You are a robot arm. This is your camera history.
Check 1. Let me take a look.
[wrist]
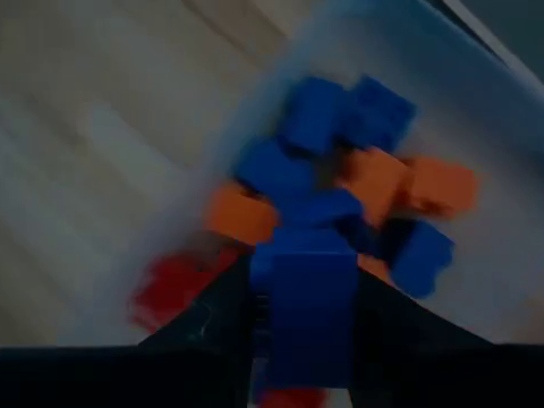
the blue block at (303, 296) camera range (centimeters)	8
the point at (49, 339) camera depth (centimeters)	19
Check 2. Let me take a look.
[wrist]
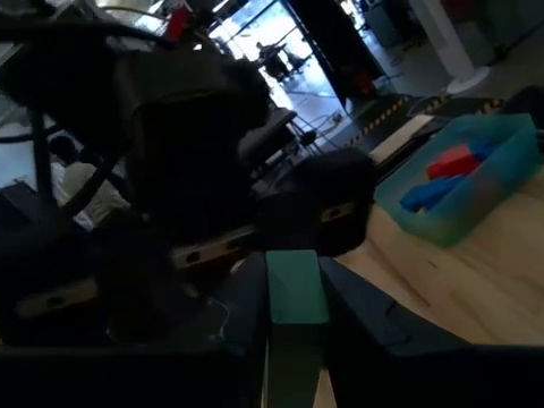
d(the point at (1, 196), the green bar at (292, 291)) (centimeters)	414
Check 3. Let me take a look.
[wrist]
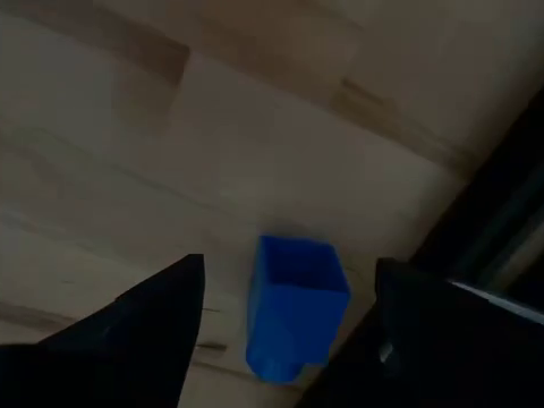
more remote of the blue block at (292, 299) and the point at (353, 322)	point at (353, 322)
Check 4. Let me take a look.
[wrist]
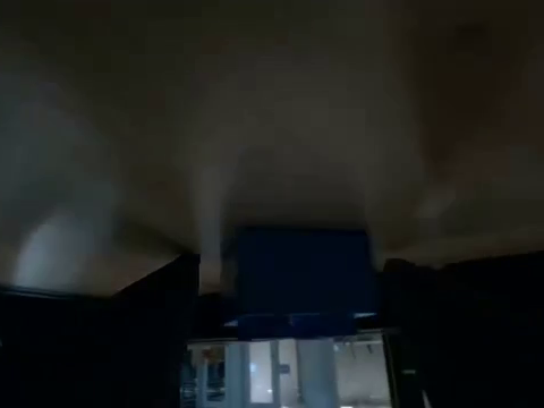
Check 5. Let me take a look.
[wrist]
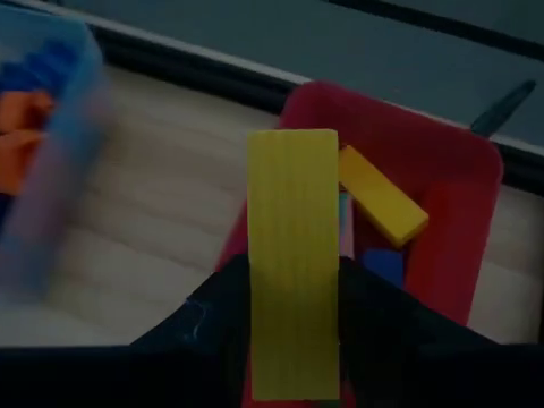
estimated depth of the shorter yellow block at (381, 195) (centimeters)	24
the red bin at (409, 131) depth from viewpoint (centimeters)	23
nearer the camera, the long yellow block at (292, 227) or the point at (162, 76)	long yellow block at (292, 227)
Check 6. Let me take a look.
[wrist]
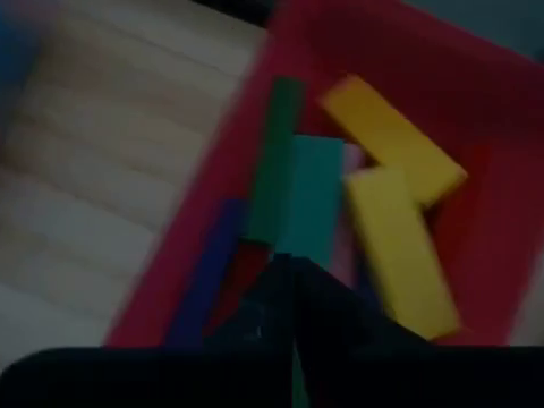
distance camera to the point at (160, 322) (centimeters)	16
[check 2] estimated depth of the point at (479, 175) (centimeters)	44
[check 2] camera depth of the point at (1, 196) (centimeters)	336
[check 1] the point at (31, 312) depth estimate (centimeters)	19
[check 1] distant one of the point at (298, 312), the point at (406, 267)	point at (406, 267)
